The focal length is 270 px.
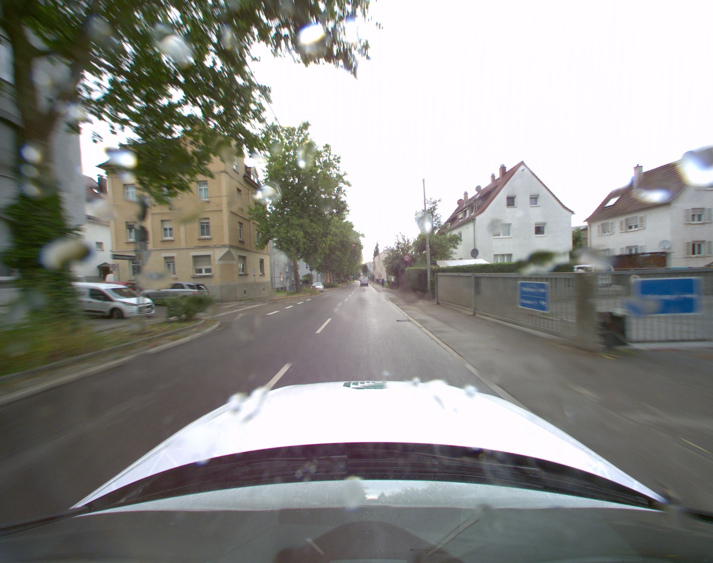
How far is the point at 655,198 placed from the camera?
24631mm

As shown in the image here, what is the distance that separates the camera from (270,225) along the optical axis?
70.2 ft

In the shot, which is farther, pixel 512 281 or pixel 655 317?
pixel 512 281

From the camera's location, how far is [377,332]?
313 inches

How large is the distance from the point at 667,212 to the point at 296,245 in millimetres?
32367

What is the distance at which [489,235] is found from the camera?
25217 mm

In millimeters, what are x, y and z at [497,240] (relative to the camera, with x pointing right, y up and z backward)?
(12879, 3643, -25217)

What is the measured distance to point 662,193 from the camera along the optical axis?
961 inches

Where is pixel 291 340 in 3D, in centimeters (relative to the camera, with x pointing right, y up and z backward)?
(-186, -158, -704)

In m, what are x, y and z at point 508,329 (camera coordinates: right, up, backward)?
(4.01, -1.34, -7.28)

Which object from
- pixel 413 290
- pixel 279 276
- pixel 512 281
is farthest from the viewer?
pixel 279 276

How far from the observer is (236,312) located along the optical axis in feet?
50.4

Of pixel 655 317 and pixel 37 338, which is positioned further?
pixel 655 317

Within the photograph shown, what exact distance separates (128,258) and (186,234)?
44.8ft

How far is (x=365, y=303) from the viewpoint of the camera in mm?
17884

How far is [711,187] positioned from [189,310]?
4001cm

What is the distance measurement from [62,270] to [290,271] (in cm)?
4801

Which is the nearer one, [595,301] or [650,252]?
[595,301]

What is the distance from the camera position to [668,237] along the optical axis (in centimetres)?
2331

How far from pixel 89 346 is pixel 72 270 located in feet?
6.45

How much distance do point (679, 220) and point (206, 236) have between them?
41132mm

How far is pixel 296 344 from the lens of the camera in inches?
259

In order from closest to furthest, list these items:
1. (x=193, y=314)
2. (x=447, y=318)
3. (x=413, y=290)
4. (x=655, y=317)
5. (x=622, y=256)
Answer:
(x=655, y=317), (x=447, y=318), (x=193, y=314), (x=413, y=290), (x=622, y=256)
